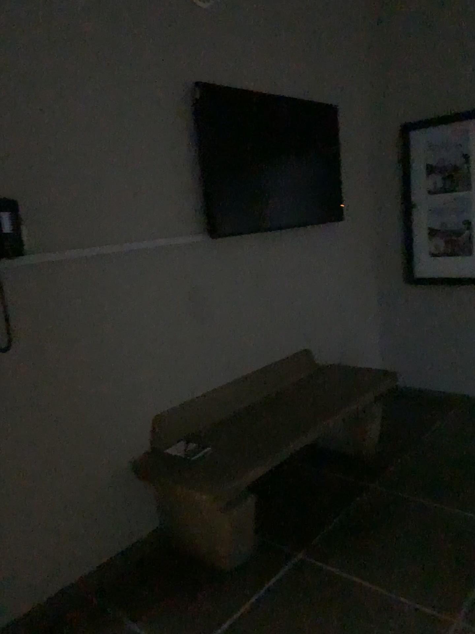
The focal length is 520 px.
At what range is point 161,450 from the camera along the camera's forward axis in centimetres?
239

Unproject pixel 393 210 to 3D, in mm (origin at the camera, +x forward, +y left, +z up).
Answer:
(3896, -1165, 738)

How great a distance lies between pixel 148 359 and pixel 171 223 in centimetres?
65

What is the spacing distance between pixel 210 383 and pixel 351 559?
3.49 ft

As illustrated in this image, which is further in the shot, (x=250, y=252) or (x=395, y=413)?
(x=395, y=413)

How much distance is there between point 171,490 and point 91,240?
1178 mm

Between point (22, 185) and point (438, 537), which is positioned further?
point (438, 537)

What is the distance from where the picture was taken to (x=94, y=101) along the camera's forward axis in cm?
216

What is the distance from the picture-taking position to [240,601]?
203 cm

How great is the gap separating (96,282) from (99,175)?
45 centimetres

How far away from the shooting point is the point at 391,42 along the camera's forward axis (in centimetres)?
363

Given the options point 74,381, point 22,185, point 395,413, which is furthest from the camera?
point 395,413

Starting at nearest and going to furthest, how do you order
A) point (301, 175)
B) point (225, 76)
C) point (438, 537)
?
point (438, 537) < point (225, 76) < point (301, 175)

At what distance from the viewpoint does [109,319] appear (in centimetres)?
228

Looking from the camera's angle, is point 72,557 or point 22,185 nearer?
point 22,185

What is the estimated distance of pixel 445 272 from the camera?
3.76 meters

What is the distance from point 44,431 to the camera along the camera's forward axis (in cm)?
206

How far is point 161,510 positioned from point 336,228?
2.19 m

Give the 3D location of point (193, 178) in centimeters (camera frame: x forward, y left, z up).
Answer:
(260, 21, 65)

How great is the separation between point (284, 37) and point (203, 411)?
221cm

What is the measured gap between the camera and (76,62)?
2.09 metres

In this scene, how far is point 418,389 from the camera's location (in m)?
4.00

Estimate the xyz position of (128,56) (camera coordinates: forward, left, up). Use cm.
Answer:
(227, 47, 109)
